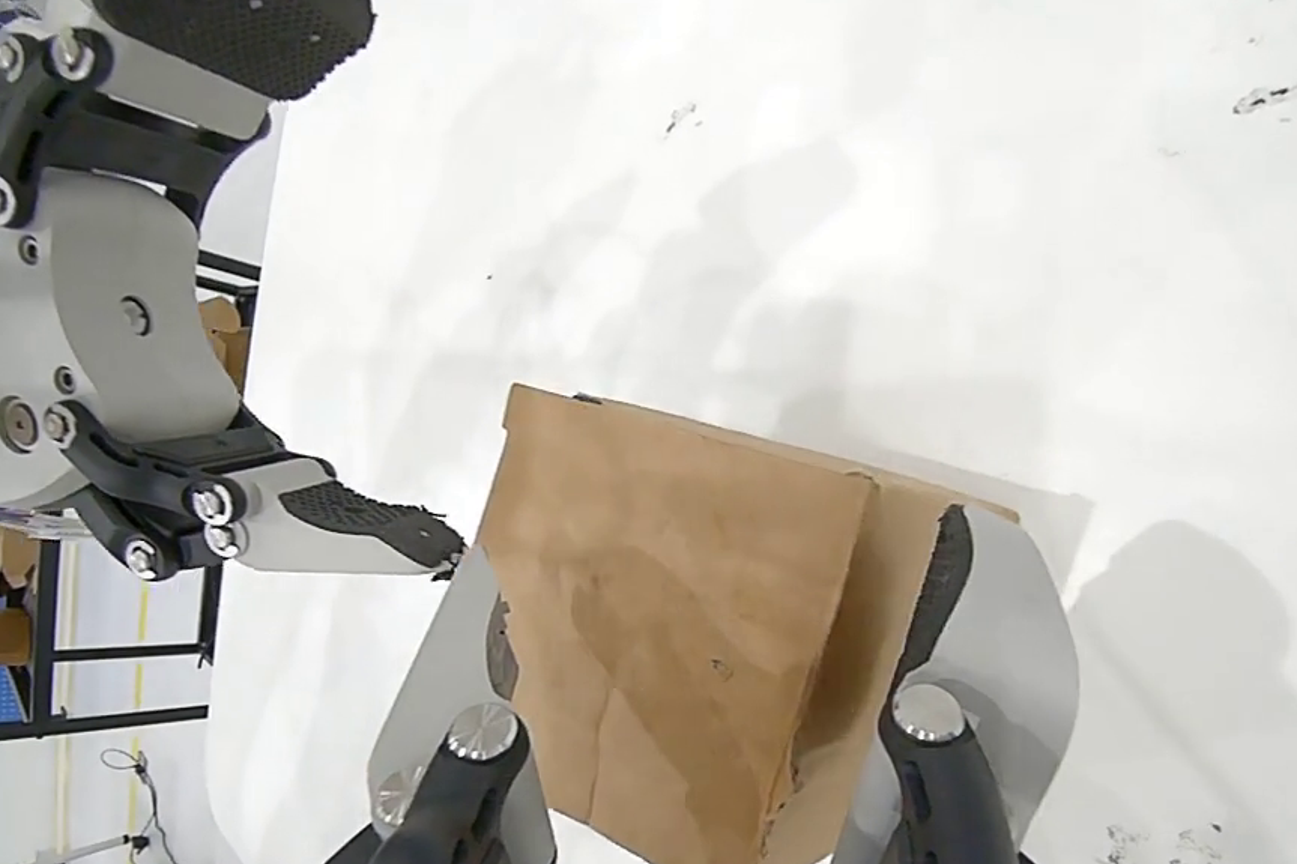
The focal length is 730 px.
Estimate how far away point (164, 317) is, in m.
0.16
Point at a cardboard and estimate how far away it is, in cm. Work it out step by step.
Position in the image: (707, 592)
Opposite edges: (631, 849), (751, 436)
Size in pixels = √((751 - 631)² + (849 - 436)²) = 430 px
Real size ≈ 8.1 cm
Depth = focal length · real size / size in pixels = 730 · 8.1 / 430 = 13.8 cm
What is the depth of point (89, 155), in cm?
13.6
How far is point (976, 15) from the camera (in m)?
0.18
